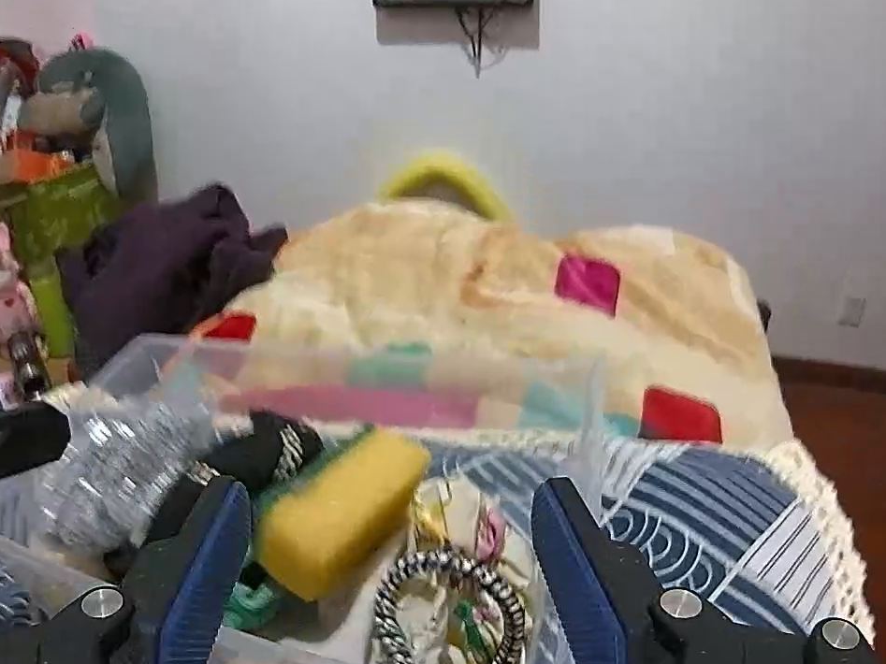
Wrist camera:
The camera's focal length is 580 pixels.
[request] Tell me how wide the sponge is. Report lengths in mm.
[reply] 32 millimetres
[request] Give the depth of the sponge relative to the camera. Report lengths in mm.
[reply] 176 millimetres
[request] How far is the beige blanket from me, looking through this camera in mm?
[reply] 734 millimetres
